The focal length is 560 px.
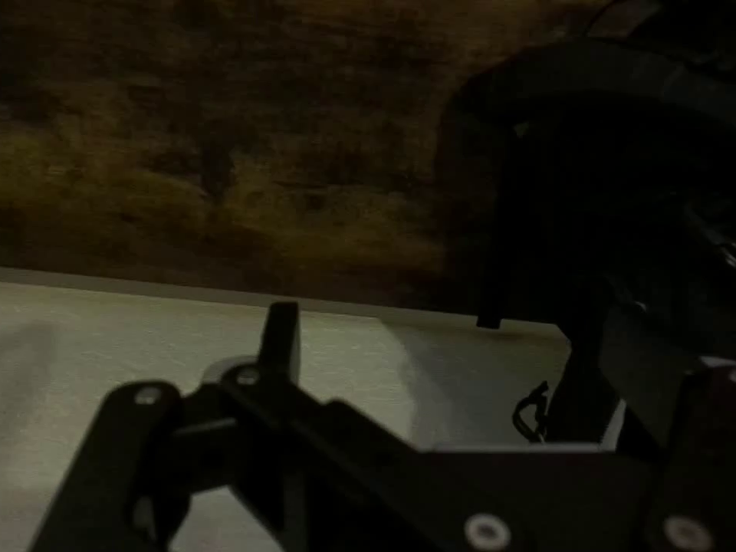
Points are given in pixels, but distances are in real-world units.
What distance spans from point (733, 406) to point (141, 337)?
0.429 metres

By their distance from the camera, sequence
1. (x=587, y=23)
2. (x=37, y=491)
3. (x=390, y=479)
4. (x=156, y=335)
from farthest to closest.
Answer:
(x=156, y=335)
(x=587, y=23)
(x=37, y=491)
(x=390, y=479)

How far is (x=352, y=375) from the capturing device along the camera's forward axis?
17.08 inches

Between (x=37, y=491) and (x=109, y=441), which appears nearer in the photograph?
(x=109, y=441)

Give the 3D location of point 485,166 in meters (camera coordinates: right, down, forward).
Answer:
(0.093, -0.087, 0.451)

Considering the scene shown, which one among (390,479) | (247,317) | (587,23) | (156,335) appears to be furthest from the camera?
(247,317)

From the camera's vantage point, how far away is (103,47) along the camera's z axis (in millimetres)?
417

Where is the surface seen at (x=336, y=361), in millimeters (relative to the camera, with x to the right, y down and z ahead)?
(-25, 69, 450)

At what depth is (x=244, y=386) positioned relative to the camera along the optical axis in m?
0.111

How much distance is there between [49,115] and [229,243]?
170mm

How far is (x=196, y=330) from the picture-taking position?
1.536ft

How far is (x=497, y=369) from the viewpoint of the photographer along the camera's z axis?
465 mm

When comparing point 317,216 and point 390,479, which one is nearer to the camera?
point 390,479

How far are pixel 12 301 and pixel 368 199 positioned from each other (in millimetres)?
320

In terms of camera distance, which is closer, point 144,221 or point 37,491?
point 37,491

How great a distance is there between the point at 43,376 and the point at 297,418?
0.376 metres

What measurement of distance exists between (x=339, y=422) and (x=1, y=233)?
0.492 metres

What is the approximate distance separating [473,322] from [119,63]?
0.358 metres

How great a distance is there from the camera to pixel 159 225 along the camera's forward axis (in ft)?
1.539

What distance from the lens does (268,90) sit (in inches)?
16.88

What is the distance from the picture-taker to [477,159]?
0.449 meters

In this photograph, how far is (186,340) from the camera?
0.452 meters

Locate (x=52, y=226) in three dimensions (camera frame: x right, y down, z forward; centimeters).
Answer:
(-26.8, -4.2, 46.9)
